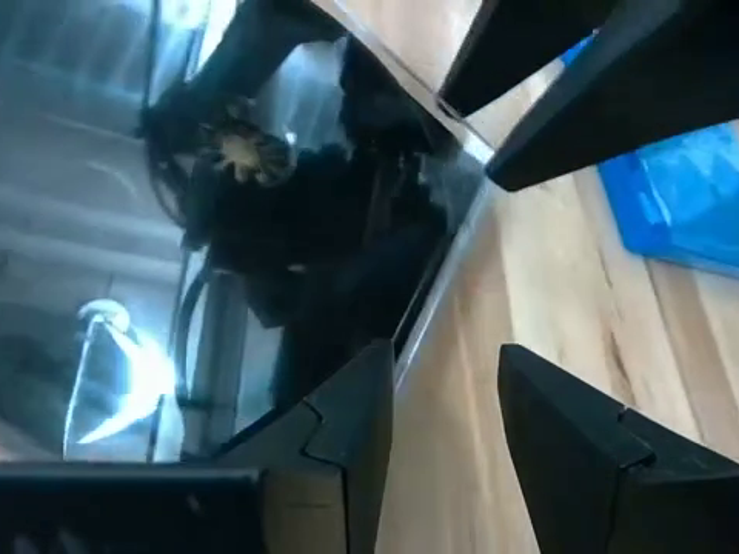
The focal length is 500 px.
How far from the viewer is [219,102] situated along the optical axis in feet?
0.393

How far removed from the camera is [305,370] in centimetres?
10.4

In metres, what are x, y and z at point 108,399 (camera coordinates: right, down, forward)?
(-0.043, 0.020, 0.086)

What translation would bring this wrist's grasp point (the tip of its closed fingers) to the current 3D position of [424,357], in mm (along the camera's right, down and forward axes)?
(-6, 0, 14)

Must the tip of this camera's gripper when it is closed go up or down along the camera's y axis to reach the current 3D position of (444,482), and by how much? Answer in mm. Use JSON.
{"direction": "down", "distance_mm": 27}

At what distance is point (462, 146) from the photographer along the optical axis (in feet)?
0.542

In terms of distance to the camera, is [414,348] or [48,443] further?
[414,348]

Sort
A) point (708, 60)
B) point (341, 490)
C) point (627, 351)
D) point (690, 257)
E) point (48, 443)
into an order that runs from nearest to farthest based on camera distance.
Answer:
point (341, 490) < point (48, 443) < point (708, 60) < point (627, 351) < point (690, 257)

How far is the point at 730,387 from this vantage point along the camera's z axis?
200 millimetres

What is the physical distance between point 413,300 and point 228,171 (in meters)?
0.053

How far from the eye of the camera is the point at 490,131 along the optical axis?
0.180m

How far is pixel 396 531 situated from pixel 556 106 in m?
0.106

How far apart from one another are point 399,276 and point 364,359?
3.8 centimetres

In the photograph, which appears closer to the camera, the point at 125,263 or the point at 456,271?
the point at 125,263

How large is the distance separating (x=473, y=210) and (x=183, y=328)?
0.094 metres

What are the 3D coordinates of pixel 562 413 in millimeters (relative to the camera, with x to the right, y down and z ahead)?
(29, 20, 72)

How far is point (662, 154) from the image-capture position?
0.234m

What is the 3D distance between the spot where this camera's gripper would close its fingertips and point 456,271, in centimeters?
3.9

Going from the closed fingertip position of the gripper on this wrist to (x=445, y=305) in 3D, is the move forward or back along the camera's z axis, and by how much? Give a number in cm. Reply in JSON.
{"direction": "forward", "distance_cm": 2.5}

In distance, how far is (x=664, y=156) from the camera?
0.769ft

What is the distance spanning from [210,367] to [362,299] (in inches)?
1.50

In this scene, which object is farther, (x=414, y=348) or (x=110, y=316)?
(x=414, y=348)

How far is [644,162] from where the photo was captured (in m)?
0.217

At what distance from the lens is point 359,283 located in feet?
0.393

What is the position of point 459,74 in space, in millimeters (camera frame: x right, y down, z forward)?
(30, -67, 162)

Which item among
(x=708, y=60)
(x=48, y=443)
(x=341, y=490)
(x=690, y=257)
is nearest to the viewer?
(x=341, y=490)

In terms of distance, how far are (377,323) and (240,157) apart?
50 mm
